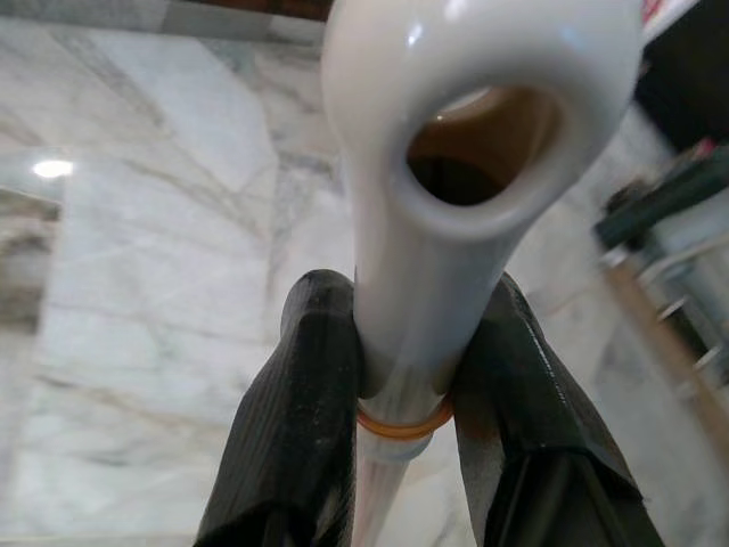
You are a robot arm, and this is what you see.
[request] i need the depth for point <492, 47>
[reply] Somewhere near 0.065 m.
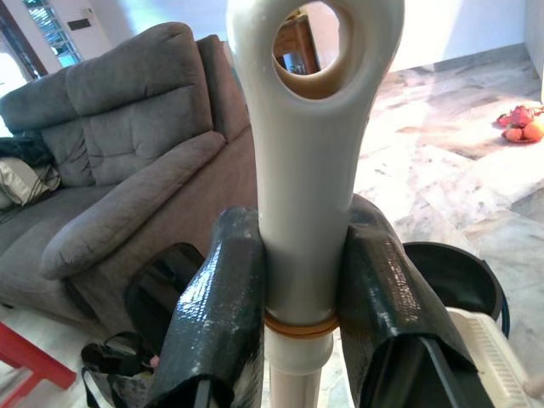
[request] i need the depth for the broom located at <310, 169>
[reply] Somewhere near 0.065 m.
